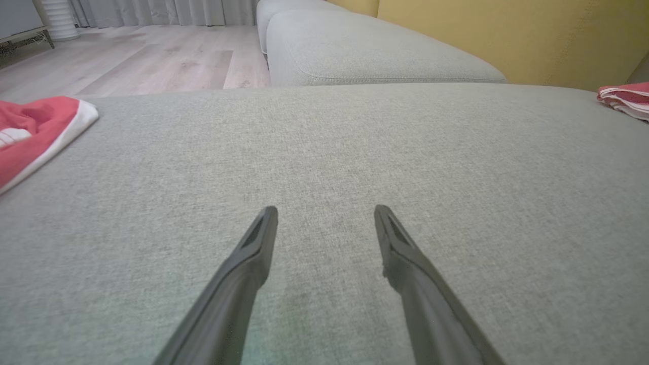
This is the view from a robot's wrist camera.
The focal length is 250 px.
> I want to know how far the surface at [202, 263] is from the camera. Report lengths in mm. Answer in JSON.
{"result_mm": 115}
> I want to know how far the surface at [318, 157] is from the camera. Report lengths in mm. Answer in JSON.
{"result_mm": 179}
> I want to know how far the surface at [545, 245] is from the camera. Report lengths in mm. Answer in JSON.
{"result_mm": 133}
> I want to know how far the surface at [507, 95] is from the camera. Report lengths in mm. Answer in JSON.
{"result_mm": 318}
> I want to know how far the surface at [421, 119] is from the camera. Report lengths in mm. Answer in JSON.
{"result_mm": 235}
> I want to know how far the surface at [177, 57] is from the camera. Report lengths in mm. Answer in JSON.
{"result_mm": 1769}
